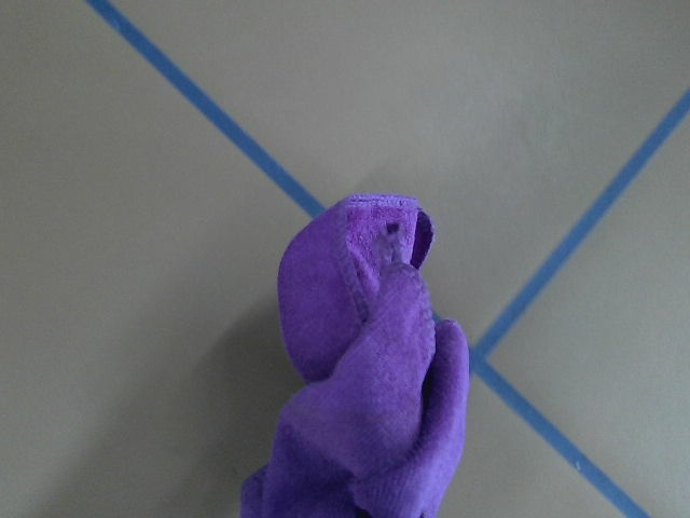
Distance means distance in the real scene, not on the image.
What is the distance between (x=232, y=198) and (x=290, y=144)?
47mm

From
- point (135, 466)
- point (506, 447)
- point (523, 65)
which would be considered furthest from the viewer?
point (523, 65)

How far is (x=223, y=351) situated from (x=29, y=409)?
0.350 feet

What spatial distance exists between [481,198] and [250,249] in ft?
0.47

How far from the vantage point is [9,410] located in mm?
267

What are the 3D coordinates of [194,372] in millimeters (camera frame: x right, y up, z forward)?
(-85, -65, 279)

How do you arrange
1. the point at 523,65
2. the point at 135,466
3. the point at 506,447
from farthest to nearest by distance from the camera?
the point at 523,65, the point at 506,447, the point at 135,466

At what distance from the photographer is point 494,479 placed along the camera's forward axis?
0.29m

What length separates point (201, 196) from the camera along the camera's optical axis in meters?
0.29

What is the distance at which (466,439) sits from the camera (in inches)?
11.43

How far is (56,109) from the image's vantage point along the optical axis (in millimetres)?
285

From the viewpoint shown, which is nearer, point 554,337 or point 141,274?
point 141,274

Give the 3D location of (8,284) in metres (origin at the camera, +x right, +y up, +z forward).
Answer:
(-0.186, -0.015, 0.273)

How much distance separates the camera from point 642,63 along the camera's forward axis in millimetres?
324

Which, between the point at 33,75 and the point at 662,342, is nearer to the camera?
the point at 33,75

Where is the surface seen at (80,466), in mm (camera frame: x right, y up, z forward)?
(-143, -113, 268)

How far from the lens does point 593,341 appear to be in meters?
0.30

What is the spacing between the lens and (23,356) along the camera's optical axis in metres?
0.27

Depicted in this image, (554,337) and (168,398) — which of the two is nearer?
(168,398)

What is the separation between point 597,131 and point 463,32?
0.347 ft

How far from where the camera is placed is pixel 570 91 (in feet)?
1.04

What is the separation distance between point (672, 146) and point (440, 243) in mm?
168

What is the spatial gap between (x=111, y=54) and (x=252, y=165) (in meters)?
0.10
